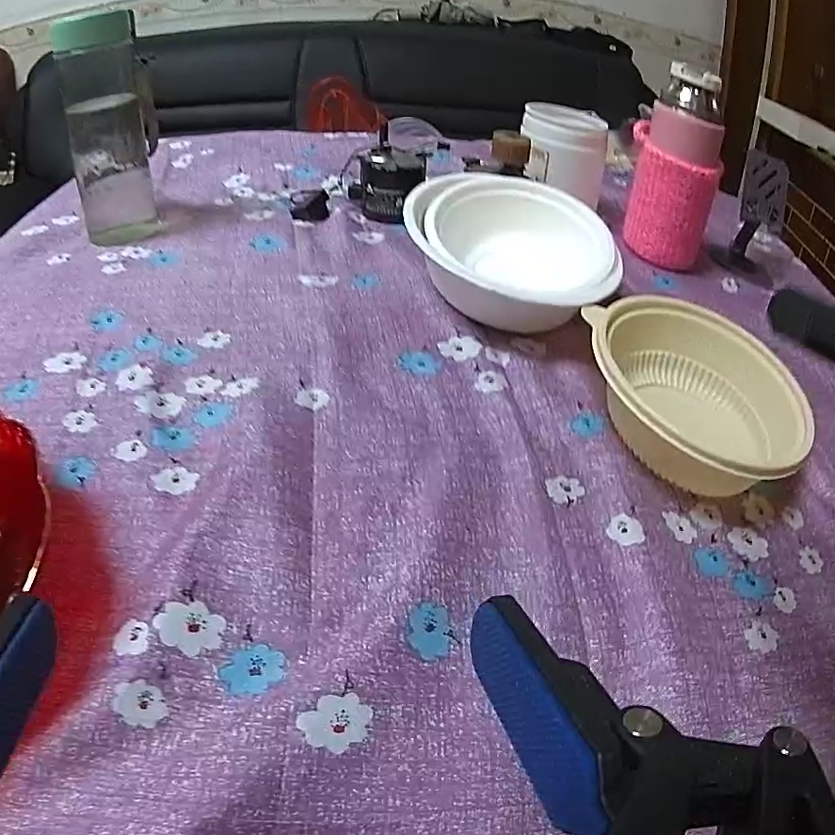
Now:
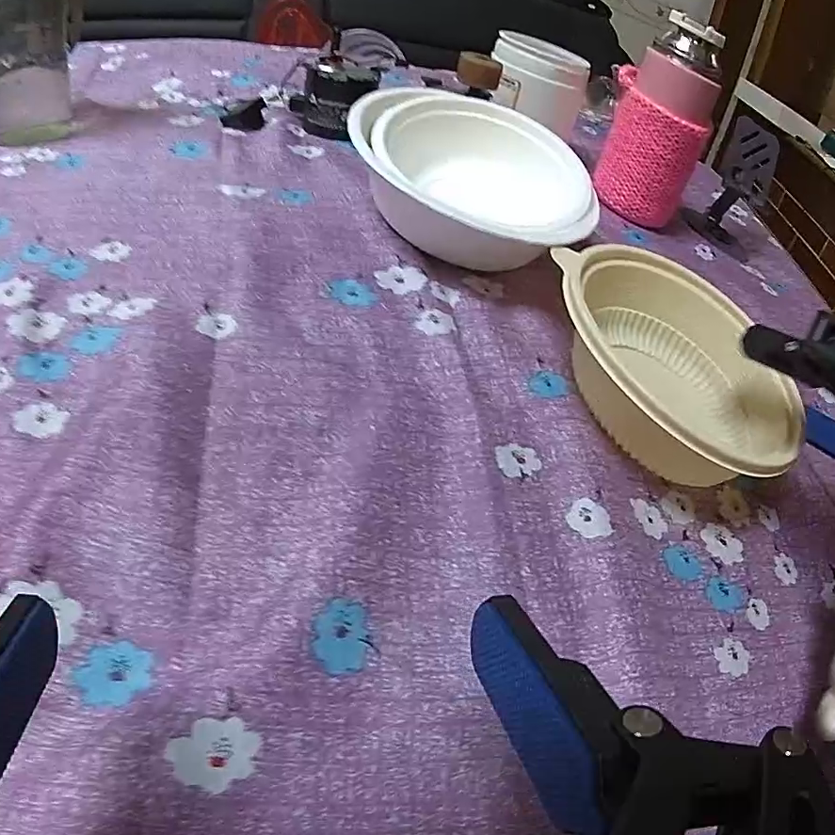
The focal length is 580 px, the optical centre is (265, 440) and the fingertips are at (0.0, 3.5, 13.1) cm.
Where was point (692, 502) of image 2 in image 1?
[719, 510]
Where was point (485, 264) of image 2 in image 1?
[528, 327]
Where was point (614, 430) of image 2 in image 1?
[645, 457]
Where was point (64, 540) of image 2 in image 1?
[207, 571]
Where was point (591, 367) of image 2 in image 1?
[621, 408]
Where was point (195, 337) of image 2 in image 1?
[296, 409]
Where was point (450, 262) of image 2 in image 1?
[499, 328]
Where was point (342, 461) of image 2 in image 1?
[423, 499]
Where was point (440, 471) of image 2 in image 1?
[500, 502]
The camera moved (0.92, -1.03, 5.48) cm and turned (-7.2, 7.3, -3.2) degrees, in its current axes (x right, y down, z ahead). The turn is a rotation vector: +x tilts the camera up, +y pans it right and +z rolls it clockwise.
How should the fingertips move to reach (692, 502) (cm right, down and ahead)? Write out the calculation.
Same point in image 1: (719, 510)
Lens distortion: too large to triangulate
Depth by eye ≈ 21.2 cm
Right of the camera ≈ 19.6 cm
Down from the camera ≈ 2.8 cm
Offset = (right, down, depth) - fingertips = (19.6, 2.8, 21.2) - (0.0, 3.5, 13.1) = (19.6, -0.7, 8.1) cm
Is that point where the fingertips would close? no
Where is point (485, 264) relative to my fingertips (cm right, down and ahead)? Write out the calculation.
Same point in image 1: (528, 327)
Lens distortion: too large to triangulate
Depth by eye ≈ 28.0 cm
Right of the camera ≈ 11.6 cm
Down from the camera ≈ -9.3 cm
Offset = (right, down, depth) - fingertips = (11.6, -9.3, 28.0) - (0.0, 3.5, 13.1) = (11.6, -12.8, 14.9) cm
Is that point where the fingertips would close? no
